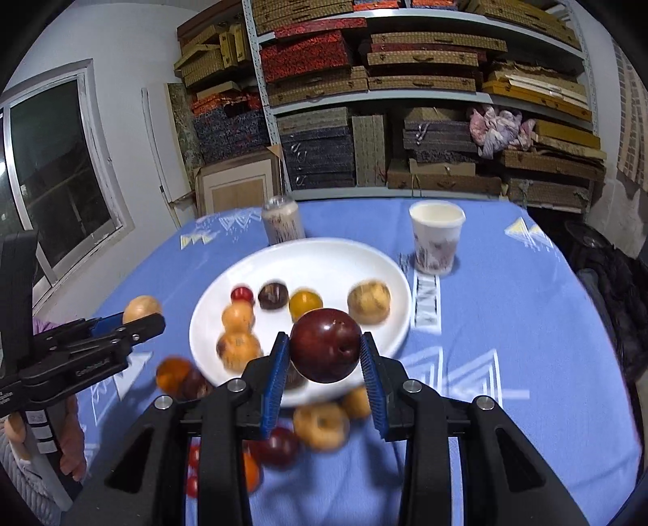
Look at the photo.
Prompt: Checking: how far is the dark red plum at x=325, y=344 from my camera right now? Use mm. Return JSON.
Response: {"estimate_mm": 117}

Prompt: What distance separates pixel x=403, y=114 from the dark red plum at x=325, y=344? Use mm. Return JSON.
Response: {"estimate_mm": 1343}

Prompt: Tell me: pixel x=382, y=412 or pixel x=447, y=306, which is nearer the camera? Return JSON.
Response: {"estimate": "pixel x=382, y=412"}

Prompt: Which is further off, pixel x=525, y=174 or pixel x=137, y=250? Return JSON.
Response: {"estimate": "pixel x=137, y=250"}

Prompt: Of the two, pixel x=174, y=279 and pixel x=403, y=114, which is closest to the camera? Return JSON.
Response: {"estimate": "pixel x=174, y=279"}

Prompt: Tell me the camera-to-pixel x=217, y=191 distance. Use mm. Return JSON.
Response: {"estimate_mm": 1385}

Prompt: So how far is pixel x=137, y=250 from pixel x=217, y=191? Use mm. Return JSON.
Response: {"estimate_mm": 614}

